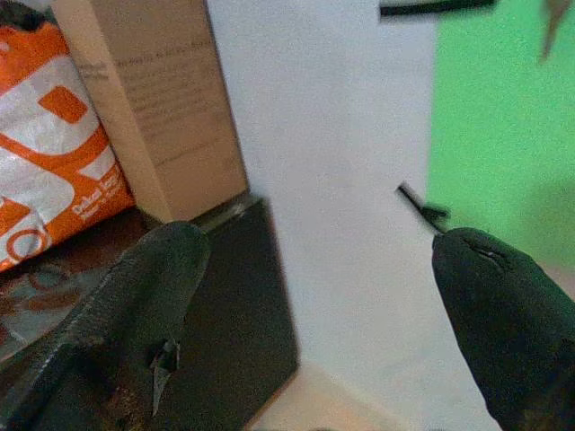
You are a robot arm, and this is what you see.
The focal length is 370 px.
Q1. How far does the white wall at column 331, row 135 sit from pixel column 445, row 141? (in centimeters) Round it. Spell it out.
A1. sixteen centimetres

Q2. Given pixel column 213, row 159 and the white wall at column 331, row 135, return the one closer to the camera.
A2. the white wall at column 331, row 135

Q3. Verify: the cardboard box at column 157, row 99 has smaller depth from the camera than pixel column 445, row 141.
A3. no

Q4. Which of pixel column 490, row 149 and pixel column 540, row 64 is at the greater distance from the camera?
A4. pixel column 490, row 149

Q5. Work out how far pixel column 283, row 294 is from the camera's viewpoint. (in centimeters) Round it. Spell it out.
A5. seventy-eight centimetres

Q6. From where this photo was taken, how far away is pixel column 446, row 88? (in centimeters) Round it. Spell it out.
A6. thirty-seven centimetres

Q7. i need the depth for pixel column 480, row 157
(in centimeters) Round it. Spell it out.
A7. thirty-eight centimetres

